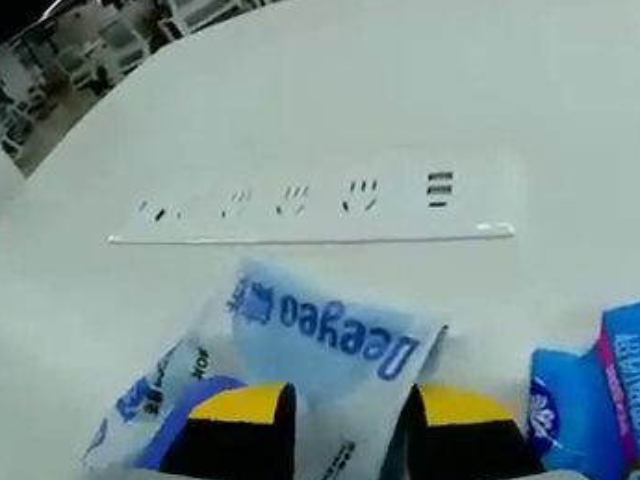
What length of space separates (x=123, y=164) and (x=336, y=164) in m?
0.283

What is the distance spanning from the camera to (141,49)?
96.35 inches

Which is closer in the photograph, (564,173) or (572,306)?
(572,306)

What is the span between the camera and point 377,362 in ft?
0.402

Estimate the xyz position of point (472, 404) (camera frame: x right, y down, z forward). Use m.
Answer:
(0.039, 0.044, 0.091)

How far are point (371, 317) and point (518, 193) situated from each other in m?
0.103

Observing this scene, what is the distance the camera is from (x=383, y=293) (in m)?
0.170

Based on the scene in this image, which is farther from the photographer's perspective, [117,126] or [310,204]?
[117,126]

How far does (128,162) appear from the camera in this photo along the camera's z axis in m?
0.395

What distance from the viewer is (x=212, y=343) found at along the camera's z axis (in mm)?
165

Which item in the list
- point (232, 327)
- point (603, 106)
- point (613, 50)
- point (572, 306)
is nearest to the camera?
point (572, 306)

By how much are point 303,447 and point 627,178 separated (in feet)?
0.621

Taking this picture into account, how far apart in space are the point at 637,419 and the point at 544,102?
210mm

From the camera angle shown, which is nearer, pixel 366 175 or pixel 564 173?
pixel 564 173

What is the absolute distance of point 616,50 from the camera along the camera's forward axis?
217 millimetres

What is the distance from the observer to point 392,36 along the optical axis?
1.177 feet

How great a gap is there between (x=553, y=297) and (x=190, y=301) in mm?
183

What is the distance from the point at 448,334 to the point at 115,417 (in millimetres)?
167

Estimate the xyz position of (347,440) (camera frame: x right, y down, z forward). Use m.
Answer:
(0.008, 0.062, 0.110)

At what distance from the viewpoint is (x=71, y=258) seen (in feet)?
1.007

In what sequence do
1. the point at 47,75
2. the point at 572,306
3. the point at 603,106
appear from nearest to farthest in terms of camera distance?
the point at 572,306, the point at 603,106, the point at 47,75

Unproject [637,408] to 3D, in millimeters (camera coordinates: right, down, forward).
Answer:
(71, 41, 62)

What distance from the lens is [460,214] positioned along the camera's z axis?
0.181 m
